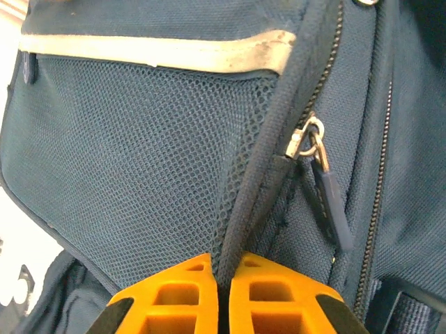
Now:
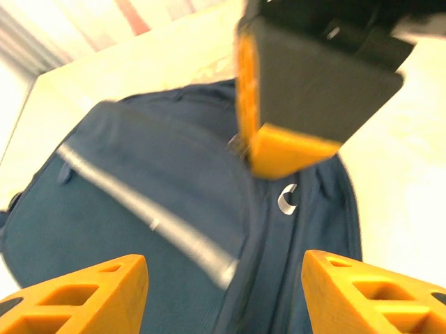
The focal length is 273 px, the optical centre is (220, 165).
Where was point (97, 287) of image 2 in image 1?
on the gripper
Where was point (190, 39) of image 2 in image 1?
out of view
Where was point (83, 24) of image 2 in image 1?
out of view
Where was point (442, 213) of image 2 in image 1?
out of view
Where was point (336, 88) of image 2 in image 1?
out of view
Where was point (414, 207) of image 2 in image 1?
out of view
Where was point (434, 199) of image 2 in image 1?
out of view
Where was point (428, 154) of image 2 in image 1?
out of view
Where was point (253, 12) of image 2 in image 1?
out of view
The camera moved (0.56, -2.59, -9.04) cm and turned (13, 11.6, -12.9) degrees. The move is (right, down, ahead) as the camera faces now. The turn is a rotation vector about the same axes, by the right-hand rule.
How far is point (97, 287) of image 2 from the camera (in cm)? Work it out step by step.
In image 1: it moves with the camera, so can't triangulate
Depth ≈ 7.0 cm
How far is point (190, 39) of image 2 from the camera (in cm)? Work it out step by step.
In image 1: out of view, so can't triangulate
Depth ≈ 44.6 cm
